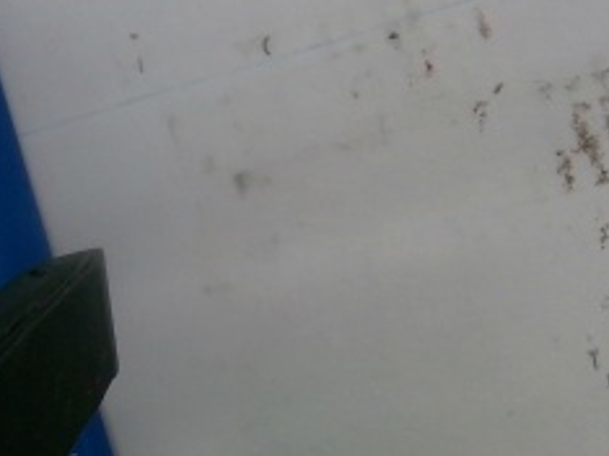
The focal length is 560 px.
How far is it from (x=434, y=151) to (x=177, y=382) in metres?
0.13

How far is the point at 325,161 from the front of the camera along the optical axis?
20.9cm

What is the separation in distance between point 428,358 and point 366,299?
3.2cm

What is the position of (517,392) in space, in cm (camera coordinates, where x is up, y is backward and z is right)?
(-6.1, -20.6, 7.8)

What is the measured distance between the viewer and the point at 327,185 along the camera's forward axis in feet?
0.69

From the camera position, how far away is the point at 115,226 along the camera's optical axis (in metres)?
0.22

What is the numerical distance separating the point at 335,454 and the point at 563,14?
0.18 meters

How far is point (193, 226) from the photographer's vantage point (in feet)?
0.70

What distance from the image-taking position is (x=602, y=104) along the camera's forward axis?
20.0 cm

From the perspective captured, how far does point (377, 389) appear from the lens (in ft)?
0.69

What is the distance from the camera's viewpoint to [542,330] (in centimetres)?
20.4

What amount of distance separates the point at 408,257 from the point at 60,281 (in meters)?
0.14

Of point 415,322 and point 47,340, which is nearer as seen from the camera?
point 47,340

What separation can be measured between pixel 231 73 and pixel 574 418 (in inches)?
7.06

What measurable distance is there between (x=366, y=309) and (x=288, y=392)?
43mm

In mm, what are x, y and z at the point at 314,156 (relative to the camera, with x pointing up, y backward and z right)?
(26, -209, 4)

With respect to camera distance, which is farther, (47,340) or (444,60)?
(444,60)

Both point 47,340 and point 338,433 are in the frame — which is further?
point 338,433

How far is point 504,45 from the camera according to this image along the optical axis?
20.2 centimetres

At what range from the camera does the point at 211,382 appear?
0.705 feet

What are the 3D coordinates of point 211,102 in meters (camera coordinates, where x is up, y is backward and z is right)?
(0.047, -0.212, -0.035)
